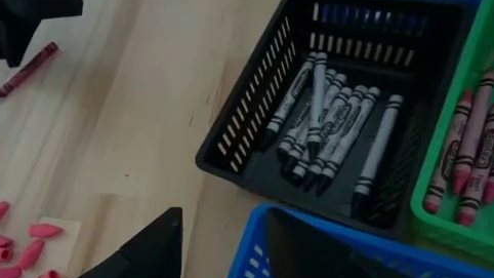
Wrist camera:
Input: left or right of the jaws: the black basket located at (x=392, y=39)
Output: right
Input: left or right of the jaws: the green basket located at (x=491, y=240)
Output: right
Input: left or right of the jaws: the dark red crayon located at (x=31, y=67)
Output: left
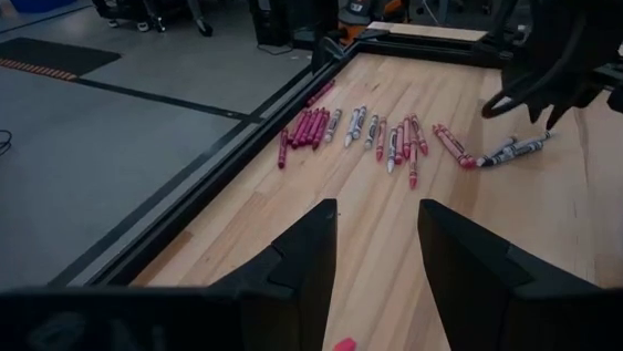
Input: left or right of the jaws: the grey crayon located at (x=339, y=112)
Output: left
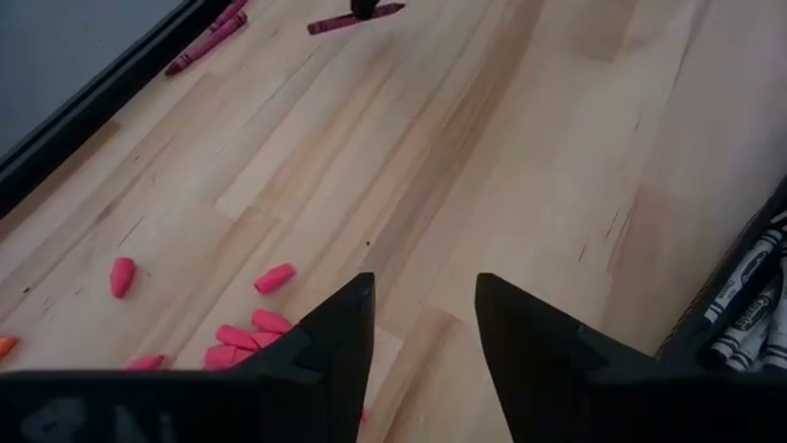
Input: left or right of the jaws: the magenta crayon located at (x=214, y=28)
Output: left
